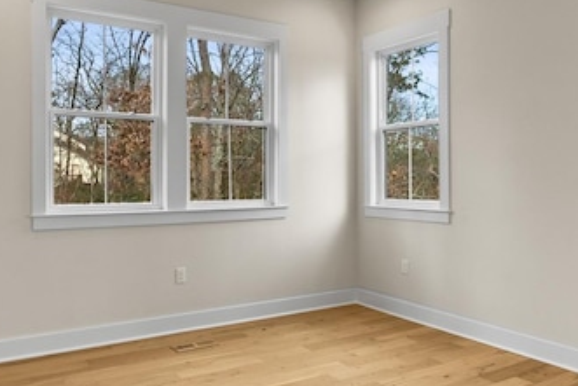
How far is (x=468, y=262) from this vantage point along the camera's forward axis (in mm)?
3982

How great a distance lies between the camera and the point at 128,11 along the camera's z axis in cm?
368

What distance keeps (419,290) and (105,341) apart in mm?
2379

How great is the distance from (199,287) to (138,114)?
135cm

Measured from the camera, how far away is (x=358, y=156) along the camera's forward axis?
16.1 feet

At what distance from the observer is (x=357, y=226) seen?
494 centimetres

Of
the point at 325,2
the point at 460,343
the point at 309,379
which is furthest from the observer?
the point at 325,2

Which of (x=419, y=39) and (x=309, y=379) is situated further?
(x=419, y=39)

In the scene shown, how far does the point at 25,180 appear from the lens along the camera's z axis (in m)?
3.33

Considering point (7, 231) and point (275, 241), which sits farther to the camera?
point (275, 241)

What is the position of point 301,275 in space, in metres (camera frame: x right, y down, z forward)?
(0.09, 0.69, 4.61)

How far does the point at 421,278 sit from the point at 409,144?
1089 millimetres

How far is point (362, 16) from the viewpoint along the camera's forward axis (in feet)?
15.9

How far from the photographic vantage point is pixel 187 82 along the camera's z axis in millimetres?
4056

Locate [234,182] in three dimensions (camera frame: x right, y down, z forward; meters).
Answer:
(-0.44, -0.09, 4.35)

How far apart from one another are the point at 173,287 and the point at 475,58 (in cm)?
269

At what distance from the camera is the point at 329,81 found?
4.74m

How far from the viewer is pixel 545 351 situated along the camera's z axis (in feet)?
11.6

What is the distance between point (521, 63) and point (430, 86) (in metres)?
0.84

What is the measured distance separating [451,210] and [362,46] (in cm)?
169

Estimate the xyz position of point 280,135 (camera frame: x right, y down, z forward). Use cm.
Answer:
(-8, -48, 448)

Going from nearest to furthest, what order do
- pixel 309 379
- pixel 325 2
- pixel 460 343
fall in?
pixel 309 379, pixel 460 343, pixel 325 2

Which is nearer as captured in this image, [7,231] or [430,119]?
[7,231]
